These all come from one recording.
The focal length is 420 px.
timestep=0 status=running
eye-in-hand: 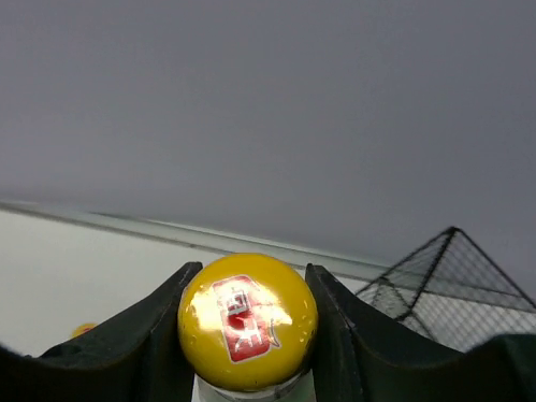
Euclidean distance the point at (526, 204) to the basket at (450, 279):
17.8 cm.
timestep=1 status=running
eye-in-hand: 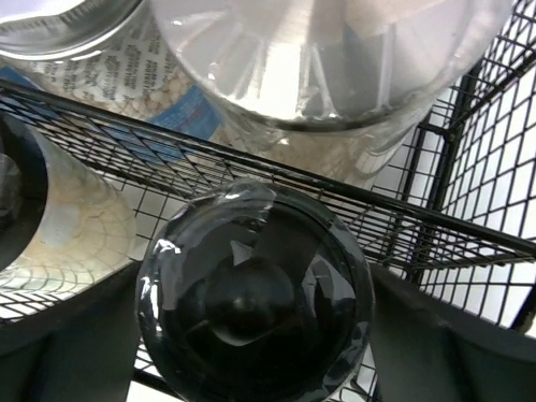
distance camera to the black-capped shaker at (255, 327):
10.3 cm.
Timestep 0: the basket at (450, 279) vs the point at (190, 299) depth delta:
56.5 cm.
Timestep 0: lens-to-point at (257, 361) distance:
9.6 cm.
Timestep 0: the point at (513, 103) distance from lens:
44.4 cm.
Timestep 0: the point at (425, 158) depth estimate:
52.0 cm.
